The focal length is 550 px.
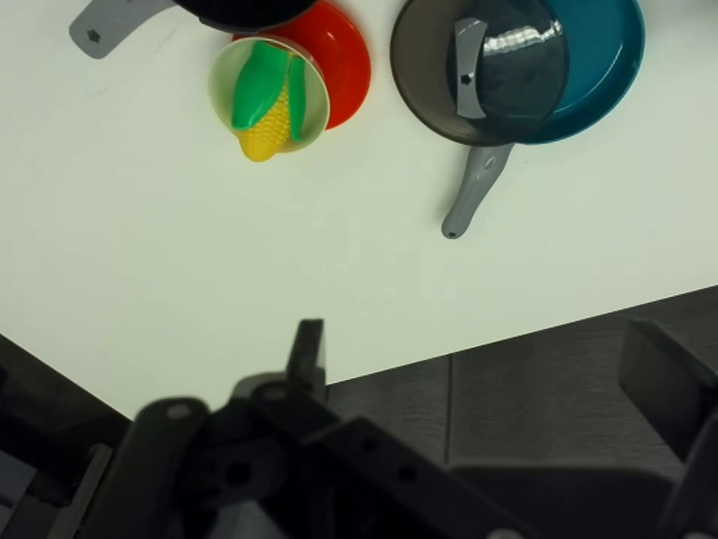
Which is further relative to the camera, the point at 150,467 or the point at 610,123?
the point at 610,123

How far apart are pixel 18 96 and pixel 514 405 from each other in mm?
738

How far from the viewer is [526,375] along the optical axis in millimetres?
866

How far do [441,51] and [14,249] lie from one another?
456 mm

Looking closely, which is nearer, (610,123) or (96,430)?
(610,123)

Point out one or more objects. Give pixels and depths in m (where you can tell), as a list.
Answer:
- lid [514, 83]: 0.344 m
- pale cup [225, 86]: 0.354 m
- white table [196, 263]: 0.527 m
- shallow teal frying pan [603, 68]: 0.348 m
- red-orange dish [349, 63]: 0.362 m
- black pot [248, 11]

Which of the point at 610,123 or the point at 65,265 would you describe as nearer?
the point at 610,123

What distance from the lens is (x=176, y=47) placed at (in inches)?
15.08

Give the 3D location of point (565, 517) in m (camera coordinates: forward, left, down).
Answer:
(0.084, -0.032, 0.038)

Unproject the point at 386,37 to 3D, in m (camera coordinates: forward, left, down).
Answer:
(0.357, -0.018, -0.151)

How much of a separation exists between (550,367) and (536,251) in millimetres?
450

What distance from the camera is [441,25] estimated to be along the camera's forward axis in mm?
340

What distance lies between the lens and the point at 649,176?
405 millimetres

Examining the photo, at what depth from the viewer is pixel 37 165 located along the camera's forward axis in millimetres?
472

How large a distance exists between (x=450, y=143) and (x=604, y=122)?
10.7 centimetres

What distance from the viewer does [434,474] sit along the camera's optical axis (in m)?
0.085

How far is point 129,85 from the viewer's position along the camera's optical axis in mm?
408

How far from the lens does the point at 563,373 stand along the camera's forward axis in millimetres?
840
